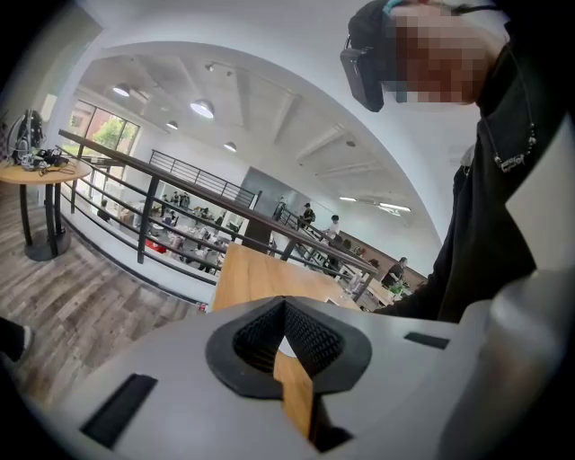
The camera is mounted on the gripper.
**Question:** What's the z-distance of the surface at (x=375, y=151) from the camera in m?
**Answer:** 1.01 metres

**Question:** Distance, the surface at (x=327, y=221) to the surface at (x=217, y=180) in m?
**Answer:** 5.19 metres

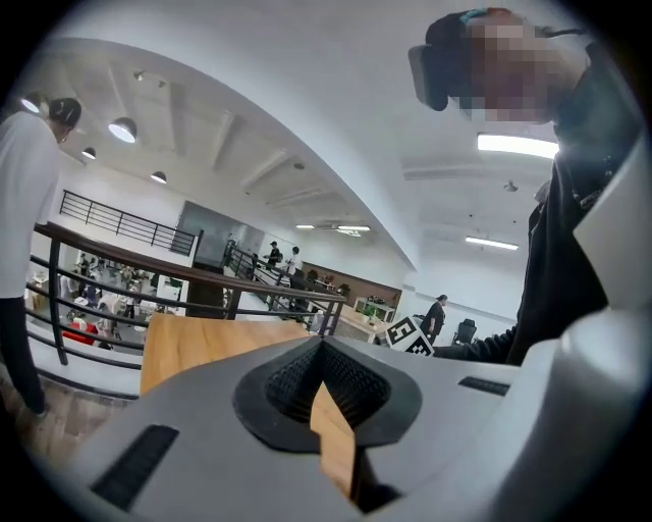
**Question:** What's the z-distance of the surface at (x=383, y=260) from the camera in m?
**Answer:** 4.46 metres

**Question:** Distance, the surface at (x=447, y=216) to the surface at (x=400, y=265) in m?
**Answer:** 1.82 metres

